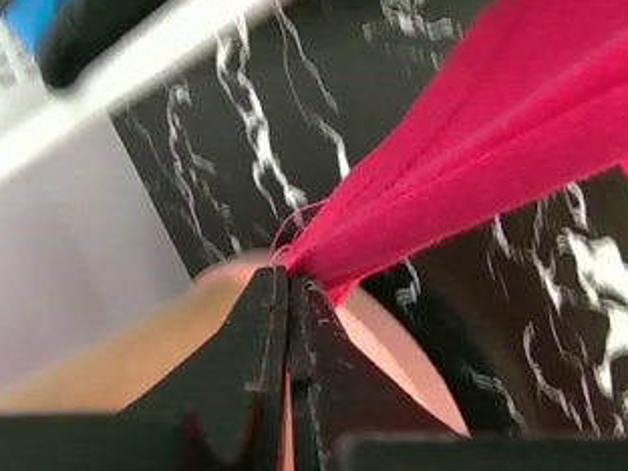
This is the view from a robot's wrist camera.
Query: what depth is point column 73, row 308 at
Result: Estimated at 17.4 in.
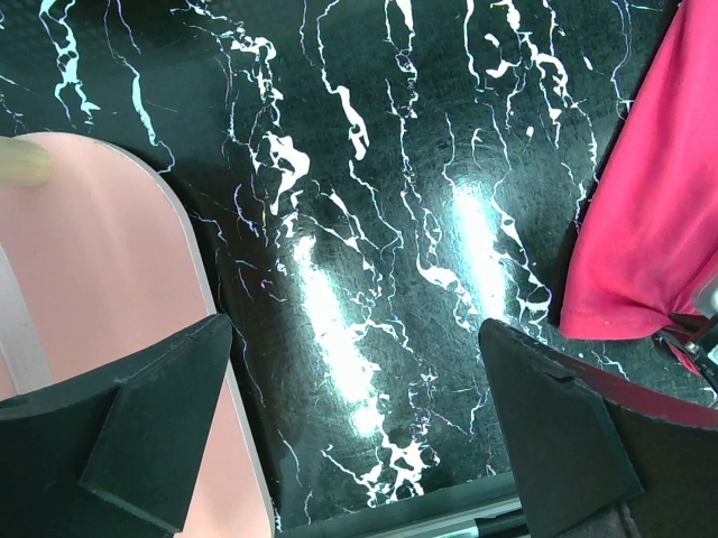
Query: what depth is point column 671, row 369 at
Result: Estimated at 13.4 in.
